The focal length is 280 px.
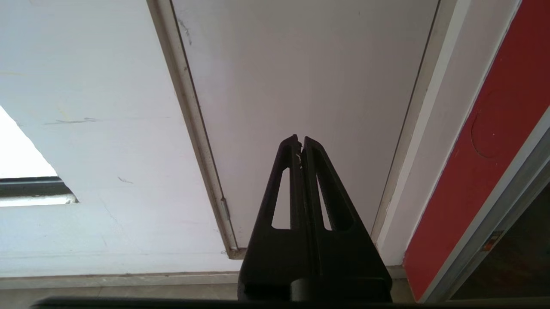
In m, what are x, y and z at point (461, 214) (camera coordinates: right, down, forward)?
(0.514, 0.157, 0.770)

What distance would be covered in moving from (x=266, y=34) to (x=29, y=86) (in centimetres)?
60.4

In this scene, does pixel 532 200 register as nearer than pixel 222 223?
Yes

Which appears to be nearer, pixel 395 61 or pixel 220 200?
pixel 395 61

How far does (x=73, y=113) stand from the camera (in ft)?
2.44

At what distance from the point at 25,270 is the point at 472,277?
6.252 feet

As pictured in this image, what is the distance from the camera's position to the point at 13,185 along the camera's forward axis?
95.5 centimetres

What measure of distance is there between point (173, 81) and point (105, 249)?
964mm

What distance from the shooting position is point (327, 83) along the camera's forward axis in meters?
0.70

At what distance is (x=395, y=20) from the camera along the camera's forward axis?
1.943 feet

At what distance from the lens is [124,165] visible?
34.47 inches

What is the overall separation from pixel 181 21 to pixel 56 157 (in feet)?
2.02

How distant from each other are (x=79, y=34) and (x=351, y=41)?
597mm

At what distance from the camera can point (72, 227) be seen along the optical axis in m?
1.11

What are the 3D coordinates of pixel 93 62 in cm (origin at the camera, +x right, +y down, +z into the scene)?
(-42.4, -22.2, 64.4)

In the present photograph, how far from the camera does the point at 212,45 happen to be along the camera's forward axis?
0.64 m

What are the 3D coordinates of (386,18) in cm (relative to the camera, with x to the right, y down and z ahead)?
(23.4, -29.8, 58.9)

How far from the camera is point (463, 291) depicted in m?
0.91

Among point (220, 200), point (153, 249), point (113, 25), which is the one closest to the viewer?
point (113, 25)

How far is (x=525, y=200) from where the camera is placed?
1.980 feet

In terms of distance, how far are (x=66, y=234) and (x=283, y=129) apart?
3.405 feet

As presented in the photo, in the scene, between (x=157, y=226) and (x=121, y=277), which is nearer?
(x=157, y=226)

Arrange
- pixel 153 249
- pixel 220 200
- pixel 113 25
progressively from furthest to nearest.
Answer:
pixel 153 249, pixel 220 200, pixel 113 25
